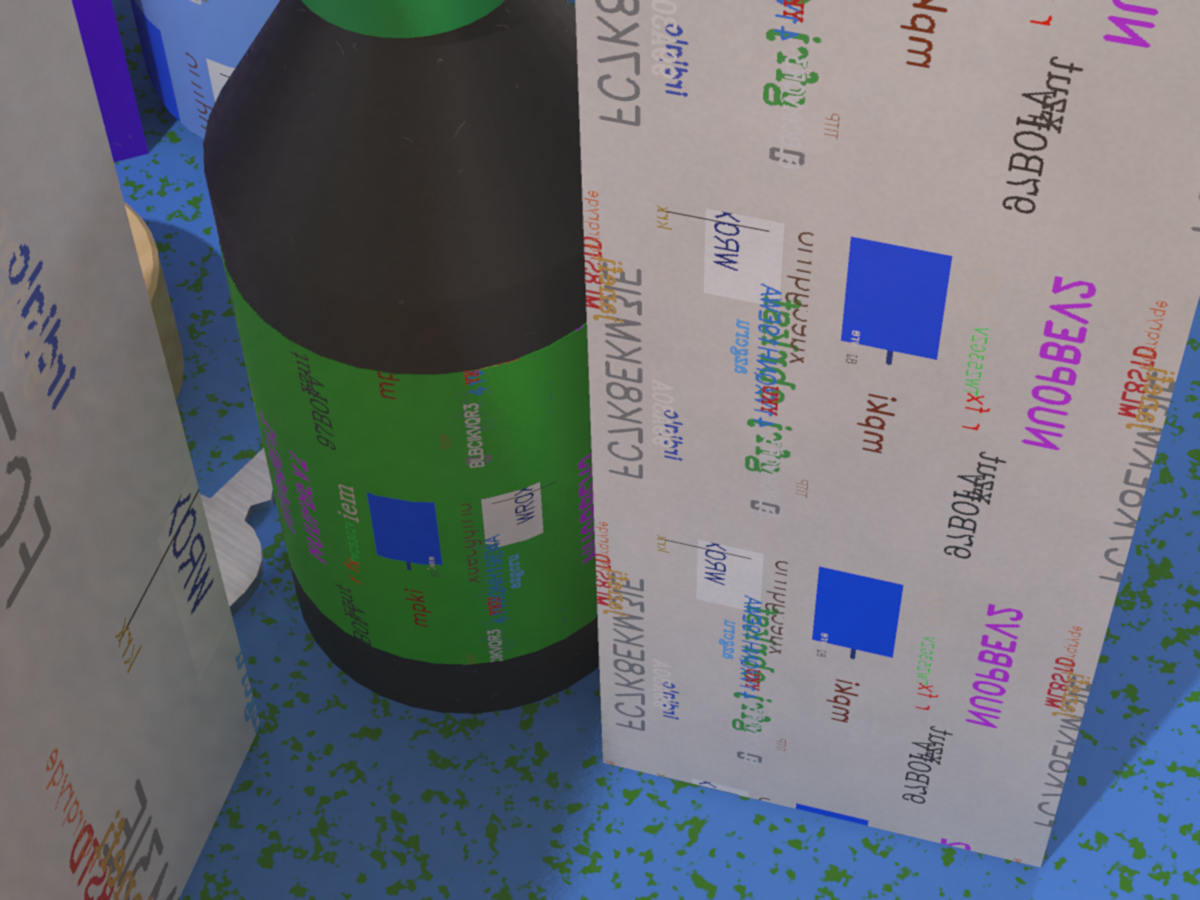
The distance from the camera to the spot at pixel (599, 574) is 328 mm.
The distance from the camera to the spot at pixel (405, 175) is 291 mm.
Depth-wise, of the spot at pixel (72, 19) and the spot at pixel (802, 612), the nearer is the spot at pixel (72, 19).
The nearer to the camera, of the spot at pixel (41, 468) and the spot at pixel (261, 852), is the spot at pixel (41, 468).
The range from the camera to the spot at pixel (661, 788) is 368 mm.
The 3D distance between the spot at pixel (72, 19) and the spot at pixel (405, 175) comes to 50 mm.
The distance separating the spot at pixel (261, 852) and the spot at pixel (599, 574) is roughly 77 mm.
